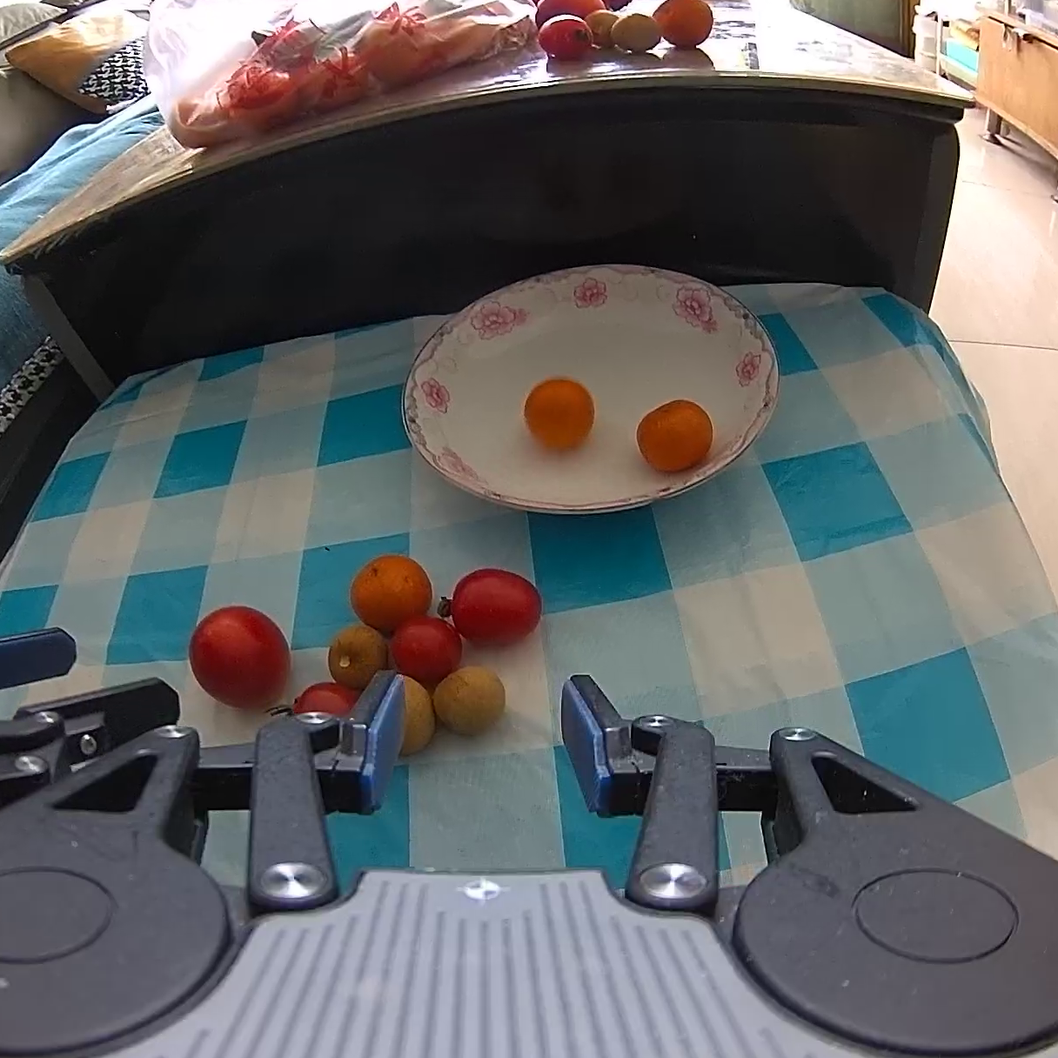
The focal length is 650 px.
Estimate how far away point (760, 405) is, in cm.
25.9
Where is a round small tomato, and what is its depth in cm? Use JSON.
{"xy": [424, 646], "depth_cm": 24.4}
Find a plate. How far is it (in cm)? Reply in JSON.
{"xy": [641, 336], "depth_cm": 33.8}
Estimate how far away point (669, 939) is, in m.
0.048
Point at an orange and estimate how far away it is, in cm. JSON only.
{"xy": [675, 434], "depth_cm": 26.3}
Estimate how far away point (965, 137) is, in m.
1.075
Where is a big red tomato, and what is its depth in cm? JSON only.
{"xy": [240, 658], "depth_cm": 24.4}
